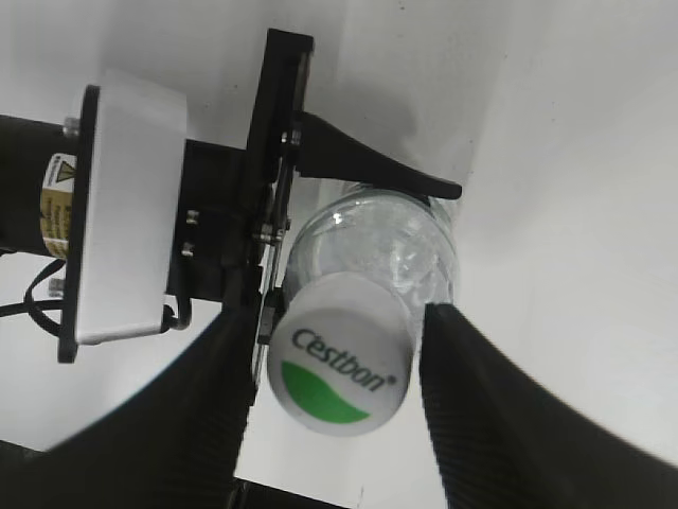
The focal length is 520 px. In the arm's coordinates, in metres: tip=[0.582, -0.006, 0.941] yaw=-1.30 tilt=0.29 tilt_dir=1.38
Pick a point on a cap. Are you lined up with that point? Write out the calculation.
Cap: at (342, 344)
Spot straight below the gripper: (336, 343)
Offset right in the image ≈ 0.004 m
Offset up in the image ≈ 0.006 m
Image right, in the arm's axes = (cos(yaw), sin(yaw)) = (cos(-1.30), sin(-1.30)) = (0.267, -0.964)
Image up, in the arm's axes = (-sin(yaw), cos(yaw)) = (0.964, 0.267)
Move = offset right · image right + offset up · image up = 0.004 · (0.267, -0.964) + 0.006 · (0.964, 0.267) = (0.007, -0.002) m
New position = tip + move = (0.582, -0.006) + (0.007, -0.002) = (0.589, -0.008) m
Length of the move = √(0.007² + (-0.002)²) = 0.007 m
Lined up (within 0.02 m)? 0.007 < 0.02, so yes
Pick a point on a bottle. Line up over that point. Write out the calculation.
Bottle: at (358, 371)
Spot straight below the gripper: (336, 343)
Offset right in the image ≈ 0.008 m
Offset up in the image ≈ 0.001 m
Image right, in the arm's axes = (cos(yaw), sin(yaw)) = (cos(-1.30), sin(-1.30)) = (0.267, -0.964)
Image up, in the arm's axes = (-sin(yaw), cos(yaw)) = (0.964, 0.267)
Move = offset right · image right + offset up · image up = 0.008 · (0.267, -0.964) + 0.001 · (0.964, 0.267) = (0.003, -0.007) m
New position = tip + move = (0.582, -0.006) + (0.003, -0.007) = (0.585, -0.013) m
Length of the move = √(0.003² + (-0.007)²) = 0.008 m
Lined up before moving (within 0.02 m)? 0.008 < 0.02, so yes
